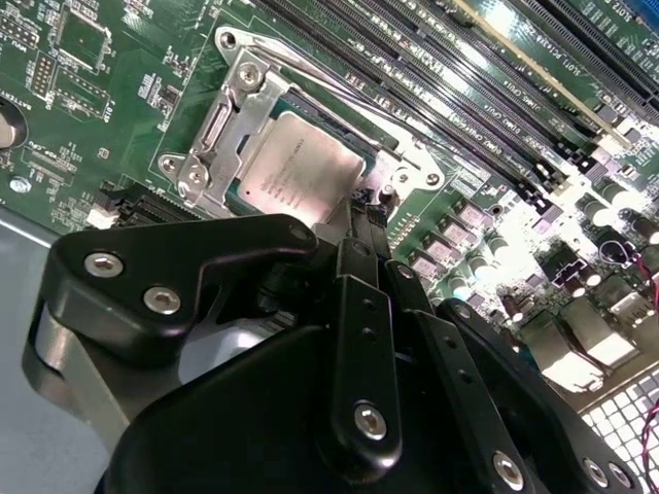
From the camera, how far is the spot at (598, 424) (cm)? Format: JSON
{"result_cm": 17.6}
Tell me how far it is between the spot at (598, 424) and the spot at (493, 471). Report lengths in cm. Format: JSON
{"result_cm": 15.2}
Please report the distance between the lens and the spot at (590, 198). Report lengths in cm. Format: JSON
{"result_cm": 16.8}
